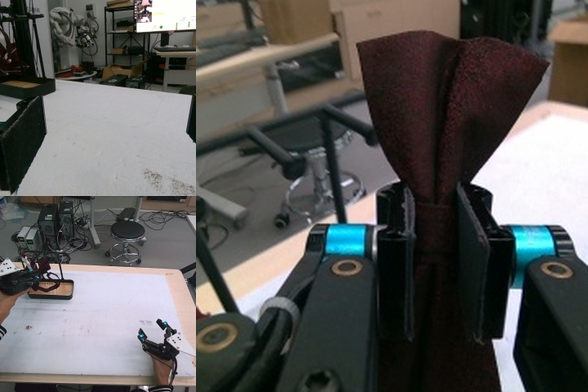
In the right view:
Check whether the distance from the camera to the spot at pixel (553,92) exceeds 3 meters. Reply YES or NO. NO
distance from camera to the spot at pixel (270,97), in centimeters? About 188 centimeters
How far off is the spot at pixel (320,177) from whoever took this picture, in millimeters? About 1380 millimeters
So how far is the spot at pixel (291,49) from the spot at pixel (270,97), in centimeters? About 56 centimeters
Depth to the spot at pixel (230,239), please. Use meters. About 1.46 meters
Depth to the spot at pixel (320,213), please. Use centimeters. About 154 centimeters
